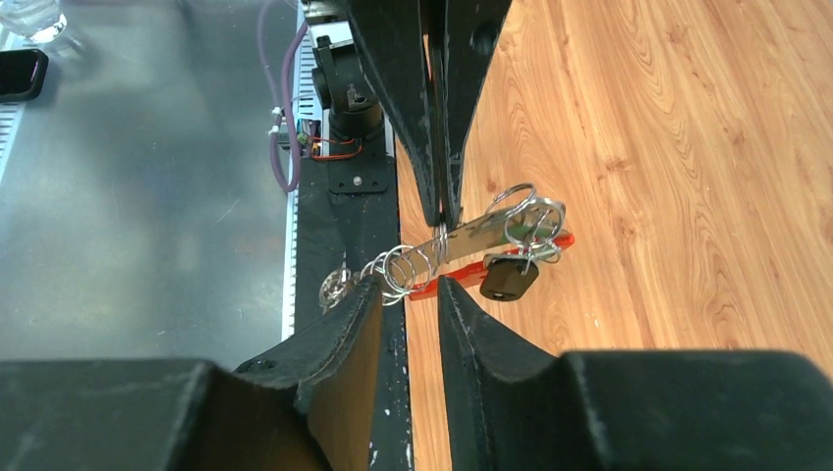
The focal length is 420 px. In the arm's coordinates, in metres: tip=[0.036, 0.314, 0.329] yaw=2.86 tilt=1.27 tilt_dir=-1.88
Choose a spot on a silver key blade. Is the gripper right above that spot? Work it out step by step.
Silver key blade: at (481, 231)
Going straight down, the gripper lands at: (390, 365)
Error right in the picture ~ 0.035 m
Error up in the picture ~ 0.026 m
Picture right, in the arm's axes = (cos(yaw), sin(yaw)) = (cos(2.86), sin(2.86)) = (-0.961, 0.278)
Picture up, in the arm's axes = (-sin(yaw), cos(yaw)) = (-0.278, -0.961)
Move = error right * picture right + error up * picture up = 0.035 * (-0.961, 0.278) + 0.026 * (-0.278, -0.961) = (-0.041, -0.015) m
Goal = tip + move = (0.036, 0.314) + (-0.041, -0.015) = (-0.005, 0.299) m
Distance to move = sqrt((-0.041)**2 + (-0.015)**2) = 0.044 m
Lined up (within 0.02 m)? 0.044 >= 0.02, so no
